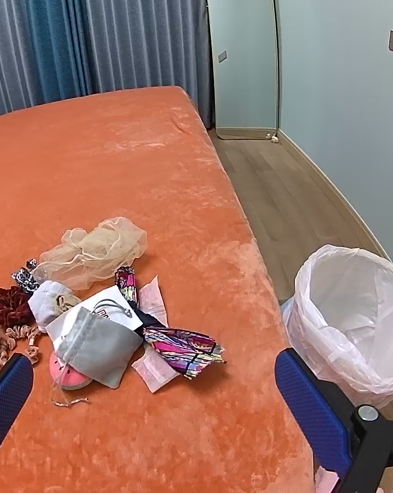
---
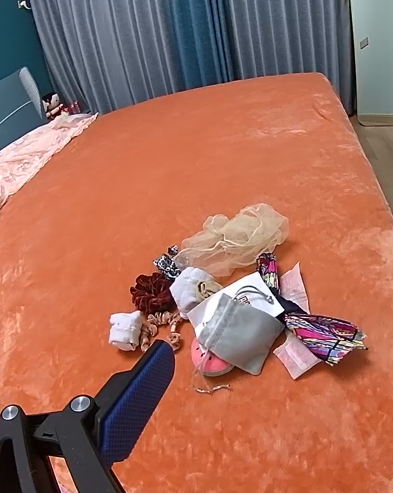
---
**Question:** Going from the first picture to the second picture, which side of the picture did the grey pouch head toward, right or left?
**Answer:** right

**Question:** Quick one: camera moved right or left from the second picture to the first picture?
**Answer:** right

